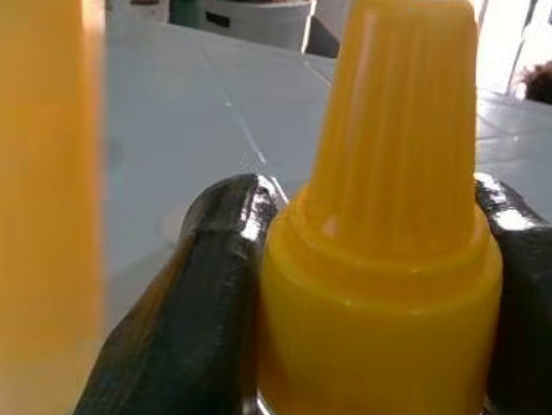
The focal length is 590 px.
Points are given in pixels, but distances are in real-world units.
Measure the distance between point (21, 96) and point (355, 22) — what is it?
12.6 cm

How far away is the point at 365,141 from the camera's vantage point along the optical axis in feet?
0.198

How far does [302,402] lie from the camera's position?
69mm

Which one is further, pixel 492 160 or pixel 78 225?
pixel 492 160

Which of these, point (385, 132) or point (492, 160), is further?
point (492, 160)

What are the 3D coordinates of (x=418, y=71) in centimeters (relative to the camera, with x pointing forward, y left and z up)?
(5.8, -1.4, 1.4)

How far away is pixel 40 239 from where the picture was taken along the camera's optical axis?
0.601ft

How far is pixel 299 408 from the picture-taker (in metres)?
0.070

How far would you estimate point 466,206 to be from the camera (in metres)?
0.063

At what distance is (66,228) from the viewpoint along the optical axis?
7.49 inches

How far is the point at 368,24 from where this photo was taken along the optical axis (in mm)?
58

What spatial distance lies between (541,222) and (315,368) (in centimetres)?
3.6

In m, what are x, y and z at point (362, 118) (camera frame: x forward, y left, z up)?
(0.060, -0.009, 0.009)

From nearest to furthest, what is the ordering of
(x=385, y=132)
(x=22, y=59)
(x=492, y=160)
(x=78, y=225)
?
(x=385, y=132)
(x=22, y=59)
(x=78, y=225)
(x=492, y=160)

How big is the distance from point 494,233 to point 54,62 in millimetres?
132

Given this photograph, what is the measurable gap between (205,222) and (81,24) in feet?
0.378

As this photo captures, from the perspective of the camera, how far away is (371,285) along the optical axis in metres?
0.061

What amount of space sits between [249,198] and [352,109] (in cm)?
2.6

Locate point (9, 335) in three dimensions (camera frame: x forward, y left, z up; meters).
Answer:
(0.190, 0.082, -0.039)

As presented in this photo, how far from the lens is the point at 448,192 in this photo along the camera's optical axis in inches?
2.41

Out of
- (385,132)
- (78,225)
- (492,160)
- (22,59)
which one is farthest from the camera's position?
(492,160)

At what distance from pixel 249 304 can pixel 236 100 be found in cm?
44.4

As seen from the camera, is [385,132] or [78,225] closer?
[385,132]
